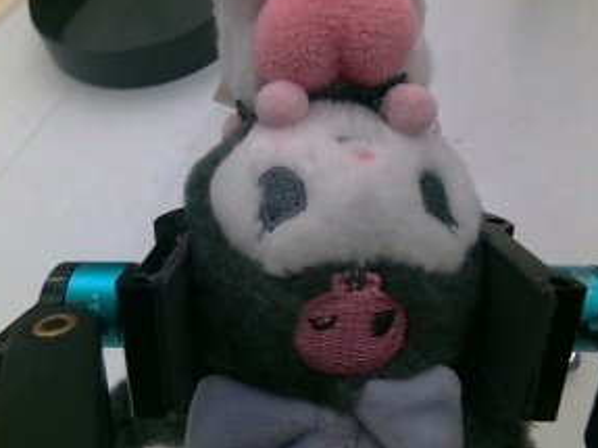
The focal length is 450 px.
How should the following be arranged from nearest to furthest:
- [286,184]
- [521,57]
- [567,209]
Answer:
[286,184]
[567,209]
[521,57]

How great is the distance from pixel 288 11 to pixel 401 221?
0.116 feet

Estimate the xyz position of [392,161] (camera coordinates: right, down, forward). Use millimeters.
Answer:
(14, -9, 67)

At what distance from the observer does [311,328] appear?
6.3 centimetres

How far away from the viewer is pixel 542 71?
269 mm

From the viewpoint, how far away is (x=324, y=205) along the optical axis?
62 mm

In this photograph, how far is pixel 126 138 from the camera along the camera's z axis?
26.5 cm

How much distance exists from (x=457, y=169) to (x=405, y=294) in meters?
0.023

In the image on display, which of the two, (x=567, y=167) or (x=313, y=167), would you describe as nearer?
(x=313, y=167)

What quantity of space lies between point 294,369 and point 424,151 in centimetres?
3.9

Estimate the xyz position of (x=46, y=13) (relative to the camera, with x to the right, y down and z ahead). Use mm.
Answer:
(-176, -147, 306)

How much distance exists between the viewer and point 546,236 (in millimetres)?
216

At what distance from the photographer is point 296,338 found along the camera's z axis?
6.4 centimetres

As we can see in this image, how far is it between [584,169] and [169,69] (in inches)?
9.45

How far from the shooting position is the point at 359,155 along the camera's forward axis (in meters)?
0.066

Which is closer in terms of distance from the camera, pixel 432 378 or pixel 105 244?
pixel 432 378

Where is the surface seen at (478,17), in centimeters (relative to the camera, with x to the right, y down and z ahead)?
(11.8, -13.6, 29.8)

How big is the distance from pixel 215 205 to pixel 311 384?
30 millimetres

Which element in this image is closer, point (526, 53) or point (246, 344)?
point (246, 344)

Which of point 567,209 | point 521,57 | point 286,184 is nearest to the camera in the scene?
point 286,184

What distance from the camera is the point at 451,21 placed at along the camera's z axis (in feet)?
0.974

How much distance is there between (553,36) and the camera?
0.284 metres

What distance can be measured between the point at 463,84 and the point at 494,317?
0.224 metres
